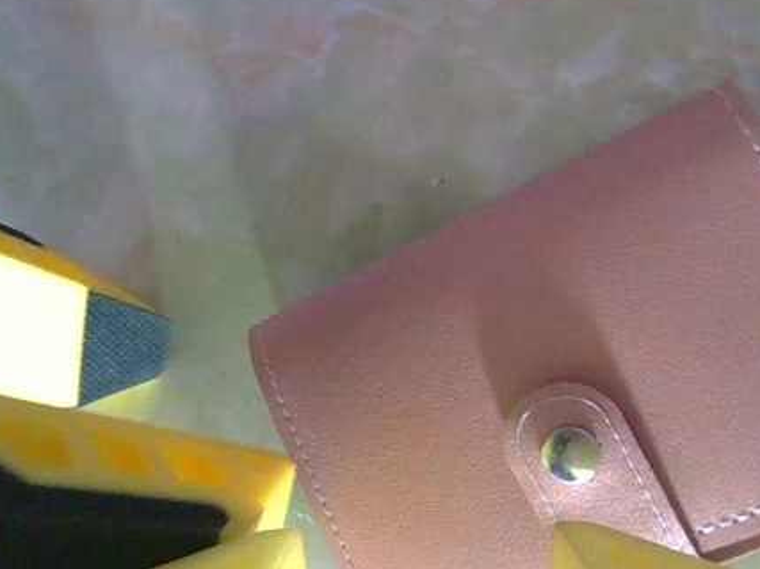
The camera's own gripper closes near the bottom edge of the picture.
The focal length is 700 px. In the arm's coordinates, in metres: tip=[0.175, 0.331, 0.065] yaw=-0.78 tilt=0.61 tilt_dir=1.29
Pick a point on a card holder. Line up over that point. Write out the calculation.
Card holder: at (590, 392)
Going straight down, the gripper lands at: (488, 504)
Offset right in the image ≈ 0.018 m
Offset up in the image ≈ 0.020 m
Image right, in the arm's axes = (cos(yaw), sin(yaw)) = (cos(-0.78), sin(-0.78)) = (0.711, -0.703)
Image up, in the arm's axes = (-sin(yaw), cos(yaw)) = (0.703, 0.711)
Move = offset right × image right + offset up × image up = 0.018 × (0.711, -0.703) + 0.020 × (0.703, 0.711) = (0.027, 0.002) m
New position = tip + move = (0.175, 0.331) + (0.027, 0.002) = (0.202, 0.333) m
Length of the move = √(0.027² + 0.002²) = 0.027 m
Lined up before the move (within 0.02 m)? 0.027 ≥ 0.02, so no
